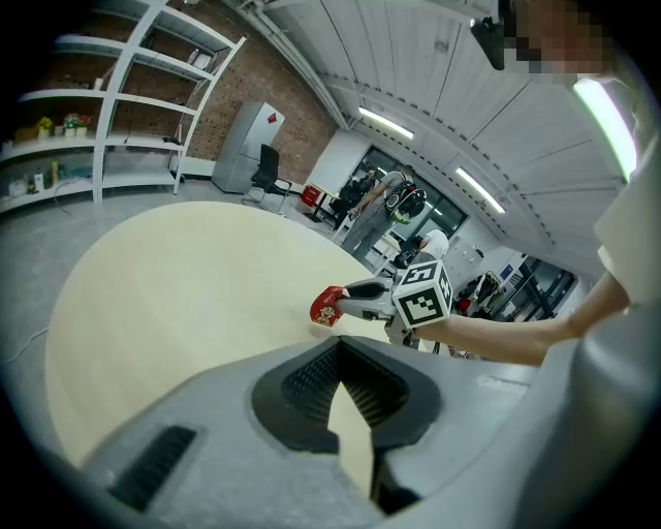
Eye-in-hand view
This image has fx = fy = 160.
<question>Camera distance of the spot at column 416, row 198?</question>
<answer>Around 146.2 centimeters</answer>
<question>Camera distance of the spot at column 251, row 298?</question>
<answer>Around 29.9 centimeters</answer>
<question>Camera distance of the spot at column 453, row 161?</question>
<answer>Around 250.6 centimeters</answer>
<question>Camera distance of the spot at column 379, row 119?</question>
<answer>Around 225.9 centimeters</answer>
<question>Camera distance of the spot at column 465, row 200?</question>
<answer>Around 332.6 centimeters</answer>
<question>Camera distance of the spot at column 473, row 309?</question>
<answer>Around 361.5 centimeters</answer>
